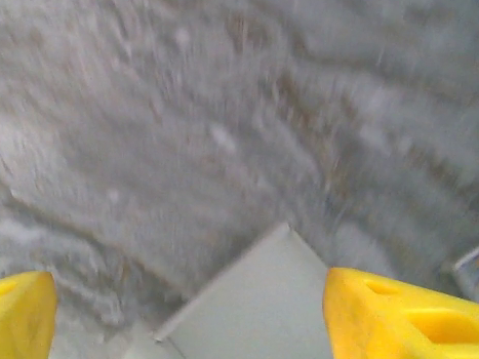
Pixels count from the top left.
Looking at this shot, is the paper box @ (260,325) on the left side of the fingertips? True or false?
false
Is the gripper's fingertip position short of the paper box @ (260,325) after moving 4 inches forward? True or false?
true
